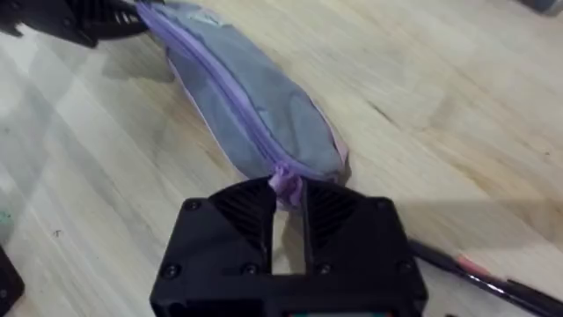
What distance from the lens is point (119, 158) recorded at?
1.120 ft

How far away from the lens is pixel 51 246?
347mm

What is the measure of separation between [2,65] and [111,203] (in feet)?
0.823

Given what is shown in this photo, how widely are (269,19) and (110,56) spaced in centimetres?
19.0

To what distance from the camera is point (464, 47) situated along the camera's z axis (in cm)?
26.9

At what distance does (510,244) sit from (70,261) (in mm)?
409

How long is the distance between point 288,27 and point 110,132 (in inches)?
8.67

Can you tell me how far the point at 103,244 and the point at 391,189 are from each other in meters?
0.289

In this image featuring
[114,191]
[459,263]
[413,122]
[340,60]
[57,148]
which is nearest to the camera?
[459,263]

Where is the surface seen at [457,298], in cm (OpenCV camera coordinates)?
(13.1, 11.1, 24.4)

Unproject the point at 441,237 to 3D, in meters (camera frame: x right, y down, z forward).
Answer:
(0.122, 0.066, 0.253)

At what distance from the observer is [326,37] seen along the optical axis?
30.1cm

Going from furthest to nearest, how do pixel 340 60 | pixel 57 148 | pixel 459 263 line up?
pixel 57 148
pixel 340 60
pixel 459 263

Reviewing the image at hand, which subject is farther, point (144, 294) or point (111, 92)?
point (111, 92)

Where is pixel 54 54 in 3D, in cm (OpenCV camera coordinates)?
(-27.7, -12.0, 38.6)

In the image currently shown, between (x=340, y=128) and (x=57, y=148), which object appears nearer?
(x=340, y=128)

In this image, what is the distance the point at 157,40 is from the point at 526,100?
0.354 metres

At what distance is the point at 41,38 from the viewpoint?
1.299 feet

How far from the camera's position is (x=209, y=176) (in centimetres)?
31.2

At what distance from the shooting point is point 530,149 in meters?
0.246

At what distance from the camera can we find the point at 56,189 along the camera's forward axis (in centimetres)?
35.6

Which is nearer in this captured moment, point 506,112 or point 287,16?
point 506,112

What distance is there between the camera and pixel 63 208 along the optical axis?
35.0 cm
